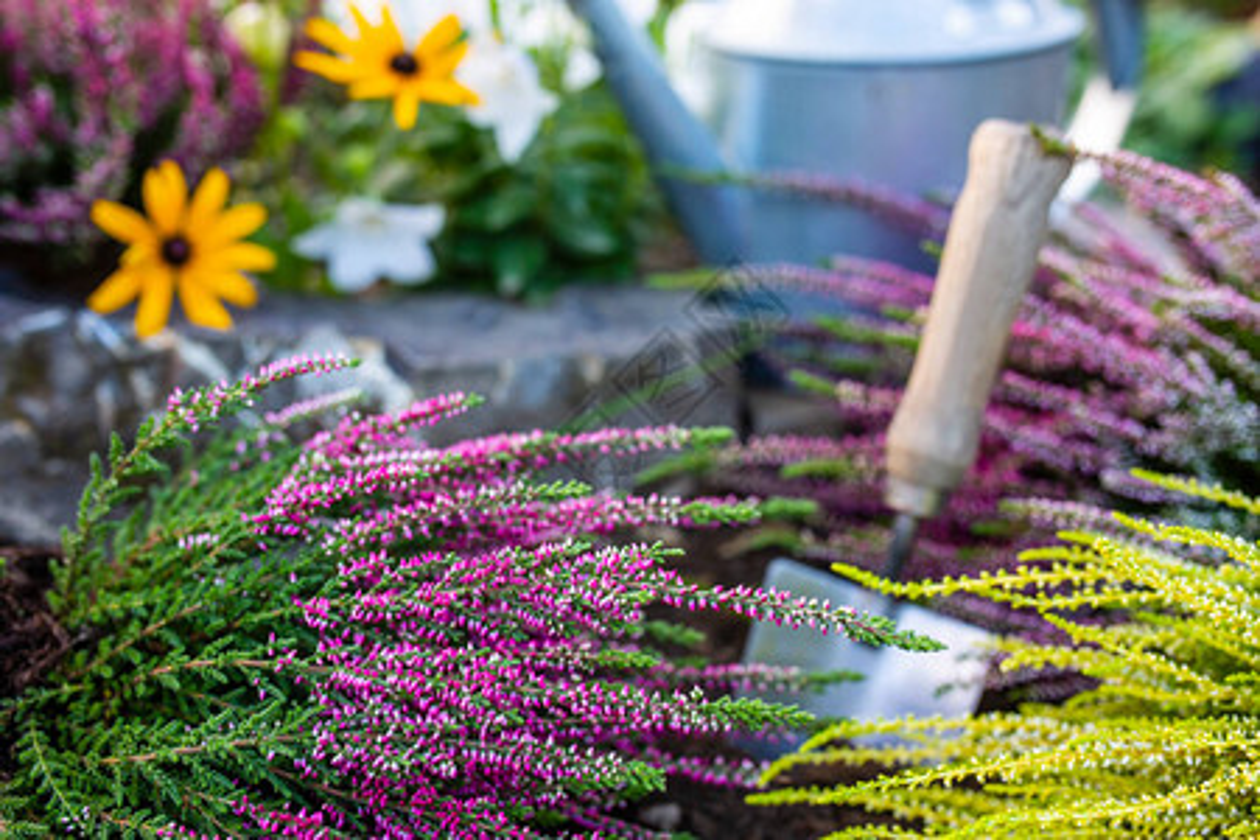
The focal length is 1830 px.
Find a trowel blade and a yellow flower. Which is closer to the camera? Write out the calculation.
Trowel blade: at (875, 665), depth ~ 63.4 cm
Yellow flower: at (180, 250), depth ~ 74.2 cm
Comparison: 63.4 < 74.2
Closer: trowel blade
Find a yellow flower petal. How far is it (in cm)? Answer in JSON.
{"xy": [239, 259], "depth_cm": 74.3}
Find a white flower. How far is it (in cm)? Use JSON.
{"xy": [373, 242], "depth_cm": 80.4}
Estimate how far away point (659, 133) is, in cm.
76.9
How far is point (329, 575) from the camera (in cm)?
53.6
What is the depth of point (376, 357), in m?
0.74
